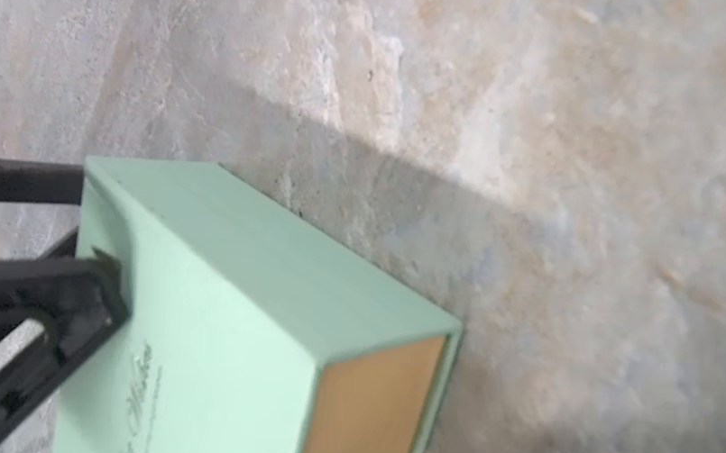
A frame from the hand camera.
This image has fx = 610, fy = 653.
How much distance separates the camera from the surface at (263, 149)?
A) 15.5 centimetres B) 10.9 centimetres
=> A)
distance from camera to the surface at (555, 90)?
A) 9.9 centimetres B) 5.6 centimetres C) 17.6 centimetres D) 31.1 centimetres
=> A)
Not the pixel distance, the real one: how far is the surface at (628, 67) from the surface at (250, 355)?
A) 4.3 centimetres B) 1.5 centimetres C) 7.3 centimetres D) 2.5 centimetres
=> C)
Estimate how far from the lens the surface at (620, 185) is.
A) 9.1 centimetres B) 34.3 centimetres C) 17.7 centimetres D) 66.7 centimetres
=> A)
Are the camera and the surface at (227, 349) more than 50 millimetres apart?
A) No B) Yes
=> B)
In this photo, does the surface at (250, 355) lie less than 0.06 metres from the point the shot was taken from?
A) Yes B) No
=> B)
